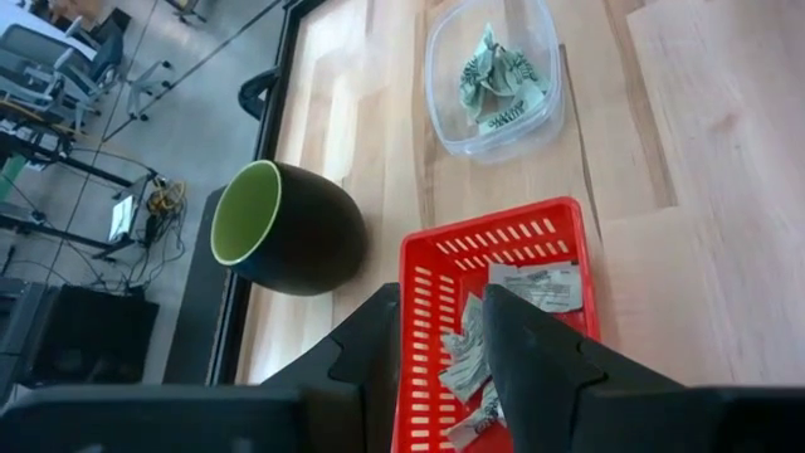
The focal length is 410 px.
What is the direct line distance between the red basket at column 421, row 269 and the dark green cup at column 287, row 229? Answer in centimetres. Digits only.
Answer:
10.0
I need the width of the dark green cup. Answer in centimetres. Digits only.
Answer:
12.9
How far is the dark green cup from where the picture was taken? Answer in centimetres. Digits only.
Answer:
28.7
